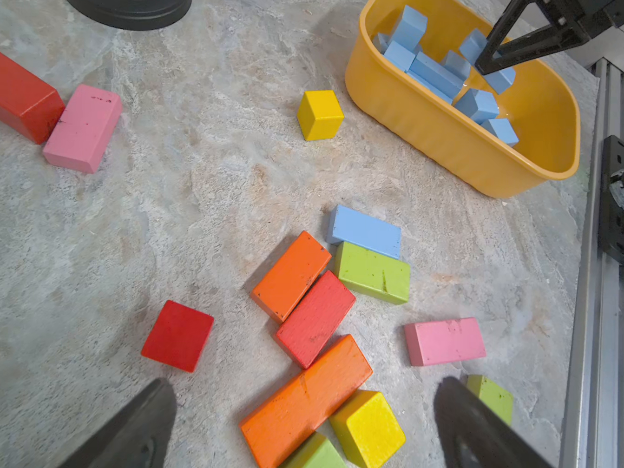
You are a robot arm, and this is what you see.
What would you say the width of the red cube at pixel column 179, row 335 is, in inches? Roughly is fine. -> Somewhere near 1 inch.
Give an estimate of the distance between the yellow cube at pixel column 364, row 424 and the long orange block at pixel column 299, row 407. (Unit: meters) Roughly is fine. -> It comes to 0.04 meters.
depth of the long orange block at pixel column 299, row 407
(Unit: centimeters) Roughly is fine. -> Estimated at 19 centimeters.
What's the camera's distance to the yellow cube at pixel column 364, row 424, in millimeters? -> Depth: 179 millimeters.
